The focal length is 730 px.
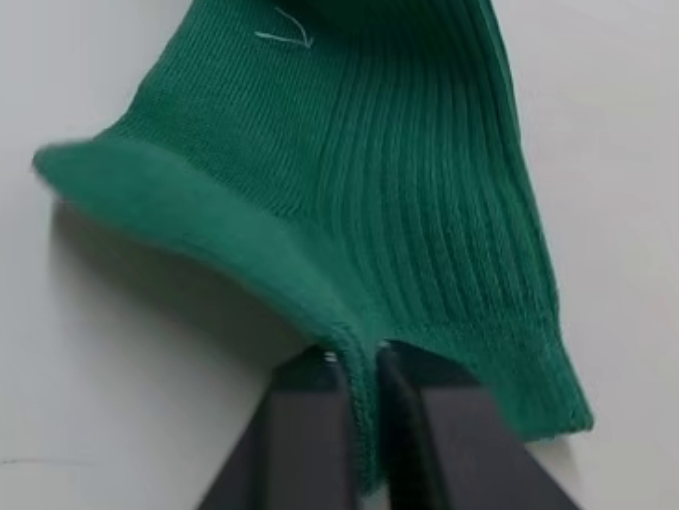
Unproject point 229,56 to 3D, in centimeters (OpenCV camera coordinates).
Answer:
(-2.2, -3.9, 14.6)

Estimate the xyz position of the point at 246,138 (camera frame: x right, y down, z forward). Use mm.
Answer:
(-17, -21, 136)

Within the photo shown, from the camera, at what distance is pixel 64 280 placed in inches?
4.41

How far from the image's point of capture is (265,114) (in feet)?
0.464

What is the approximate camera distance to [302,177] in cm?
13.5

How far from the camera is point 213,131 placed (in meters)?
0.135

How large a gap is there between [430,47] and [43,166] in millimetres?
76

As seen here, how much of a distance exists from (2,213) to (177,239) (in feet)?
0.099

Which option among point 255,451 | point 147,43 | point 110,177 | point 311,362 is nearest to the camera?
point 255,451

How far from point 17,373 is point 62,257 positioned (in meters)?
0.020

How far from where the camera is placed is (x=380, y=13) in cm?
14.8

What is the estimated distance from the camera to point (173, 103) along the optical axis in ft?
0.441

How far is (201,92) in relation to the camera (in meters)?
0.139

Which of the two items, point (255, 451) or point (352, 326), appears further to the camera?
point (352, 326)

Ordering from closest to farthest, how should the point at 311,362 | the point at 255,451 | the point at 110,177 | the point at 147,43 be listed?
the point at 255,451
the point at 311,362
the point at 110,177
the point at 147,43

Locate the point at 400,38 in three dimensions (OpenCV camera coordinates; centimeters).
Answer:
(1.2, -4.3, 14.8)

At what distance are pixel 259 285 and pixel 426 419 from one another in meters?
0.041

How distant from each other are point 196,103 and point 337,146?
28 mm

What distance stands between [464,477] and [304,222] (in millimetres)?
70

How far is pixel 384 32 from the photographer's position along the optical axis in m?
0.149

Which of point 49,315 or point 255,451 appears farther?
point 49,315

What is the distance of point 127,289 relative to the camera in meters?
0.114

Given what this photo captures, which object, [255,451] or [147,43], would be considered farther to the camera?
[147,43]
